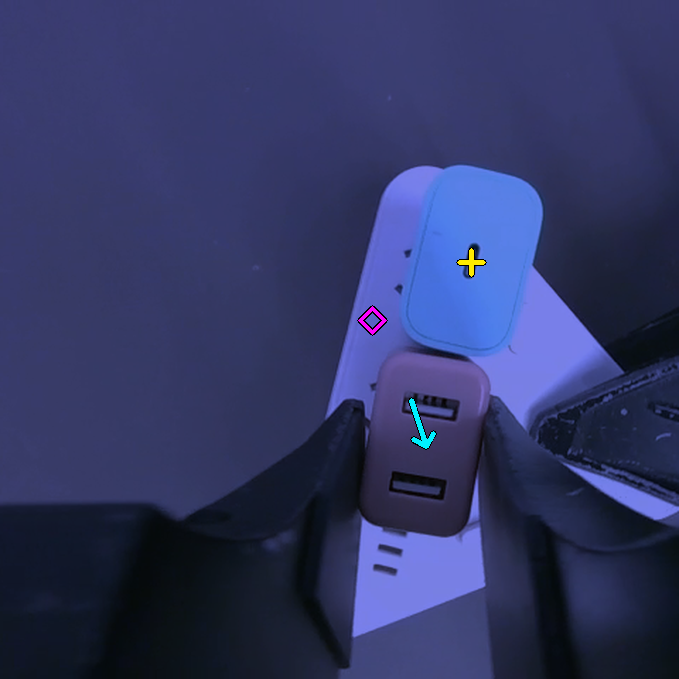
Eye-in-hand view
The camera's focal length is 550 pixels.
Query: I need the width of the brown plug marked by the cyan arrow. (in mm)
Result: 24
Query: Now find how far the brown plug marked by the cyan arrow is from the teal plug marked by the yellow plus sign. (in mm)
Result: 42
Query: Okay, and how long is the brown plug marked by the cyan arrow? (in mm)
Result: 38
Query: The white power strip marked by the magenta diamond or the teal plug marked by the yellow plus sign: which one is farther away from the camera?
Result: white power strip
